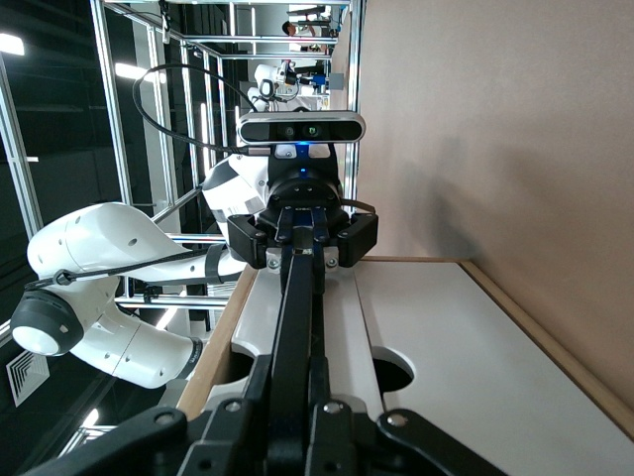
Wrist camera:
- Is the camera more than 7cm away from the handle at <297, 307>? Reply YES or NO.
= YES
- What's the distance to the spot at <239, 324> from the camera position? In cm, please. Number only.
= 23.0
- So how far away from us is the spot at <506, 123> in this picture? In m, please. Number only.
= 0.296
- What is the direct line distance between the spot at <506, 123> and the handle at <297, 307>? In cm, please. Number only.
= 23.2
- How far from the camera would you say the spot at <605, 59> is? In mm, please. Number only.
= 194
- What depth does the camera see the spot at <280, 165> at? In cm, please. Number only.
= 32.7
